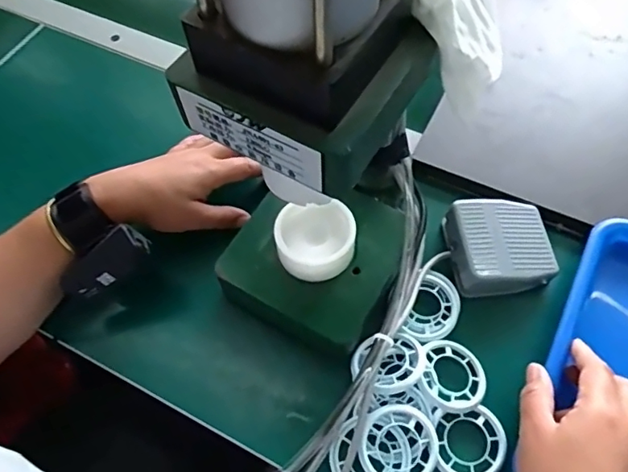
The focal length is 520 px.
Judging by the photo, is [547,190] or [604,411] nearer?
[604,411]

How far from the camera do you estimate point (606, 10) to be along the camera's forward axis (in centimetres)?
60.7

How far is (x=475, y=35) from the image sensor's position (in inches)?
10.12

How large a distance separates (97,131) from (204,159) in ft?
1.306

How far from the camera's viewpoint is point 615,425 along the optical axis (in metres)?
0.314

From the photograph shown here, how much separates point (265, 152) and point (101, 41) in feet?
1.621

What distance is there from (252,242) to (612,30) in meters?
0.487

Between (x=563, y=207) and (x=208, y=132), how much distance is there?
0.348 m

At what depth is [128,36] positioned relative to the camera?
616 mm

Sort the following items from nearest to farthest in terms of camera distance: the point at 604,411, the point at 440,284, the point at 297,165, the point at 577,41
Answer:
the point at 297,165 < the point at 604,411 < the point at 440,284 < the point at 577,41

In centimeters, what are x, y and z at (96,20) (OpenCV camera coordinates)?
(-26.0, -25.7, 61.7)

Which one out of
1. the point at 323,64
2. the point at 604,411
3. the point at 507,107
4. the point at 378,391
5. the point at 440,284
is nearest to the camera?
the point at 323,64

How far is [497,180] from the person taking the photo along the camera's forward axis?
0.472 metres

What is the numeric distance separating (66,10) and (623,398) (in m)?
0.697

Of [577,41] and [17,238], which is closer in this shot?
[17,238]

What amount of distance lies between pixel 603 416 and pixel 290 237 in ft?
0.786

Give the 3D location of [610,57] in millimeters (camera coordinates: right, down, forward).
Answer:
(325, -195, 565)

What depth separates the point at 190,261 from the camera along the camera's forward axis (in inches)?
17.62

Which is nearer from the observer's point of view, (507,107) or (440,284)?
(440,284)

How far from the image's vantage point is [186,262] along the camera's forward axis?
44.7 centimetres

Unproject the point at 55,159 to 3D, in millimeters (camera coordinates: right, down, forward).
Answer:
(-398, -117, 797)

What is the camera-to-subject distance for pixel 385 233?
1.387 feet

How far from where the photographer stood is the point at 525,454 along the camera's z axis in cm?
33.1
